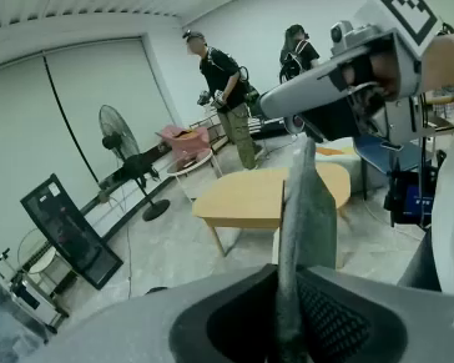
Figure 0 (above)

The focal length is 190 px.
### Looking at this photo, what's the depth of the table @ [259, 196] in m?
roughly 1.11 m

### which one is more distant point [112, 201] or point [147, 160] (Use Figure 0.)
point [147, 160]

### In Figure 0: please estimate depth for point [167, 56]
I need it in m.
roughly 3.36 m

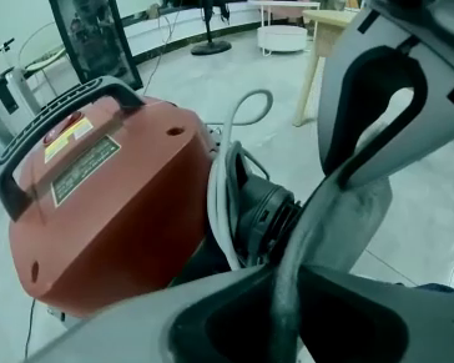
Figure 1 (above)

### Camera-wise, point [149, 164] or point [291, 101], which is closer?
point [149, 164]

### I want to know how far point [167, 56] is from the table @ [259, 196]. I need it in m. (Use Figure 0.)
roughly 3.65 m

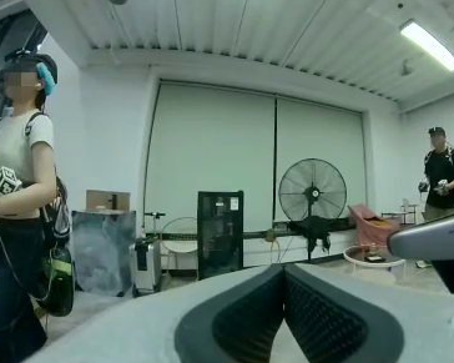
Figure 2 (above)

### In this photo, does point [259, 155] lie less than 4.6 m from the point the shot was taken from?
yes

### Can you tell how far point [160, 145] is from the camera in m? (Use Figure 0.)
roughly 3.59 m

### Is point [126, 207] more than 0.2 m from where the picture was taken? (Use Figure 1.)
no

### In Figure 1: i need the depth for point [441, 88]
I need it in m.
roughly 0.04 m

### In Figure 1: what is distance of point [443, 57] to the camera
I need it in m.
roughly 0.04 m

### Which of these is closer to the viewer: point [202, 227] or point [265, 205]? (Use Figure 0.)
point [265, 205]

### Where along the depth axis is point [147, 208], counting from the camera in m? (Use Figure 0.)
roughly 2.78 m

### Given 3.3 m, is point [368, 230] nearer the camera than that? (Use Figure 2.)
yes

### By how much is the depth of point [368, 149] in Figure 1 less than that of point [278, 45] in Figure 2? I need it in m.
2.04 m

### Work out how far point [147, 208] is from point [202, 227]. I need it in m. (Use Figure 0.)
roughly 1.26 m

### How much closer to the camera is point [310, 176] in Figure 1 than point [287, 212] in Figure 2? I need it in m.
1.31 m

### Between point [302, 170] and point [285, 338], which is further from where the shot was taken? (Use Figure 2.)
point [302, 170]

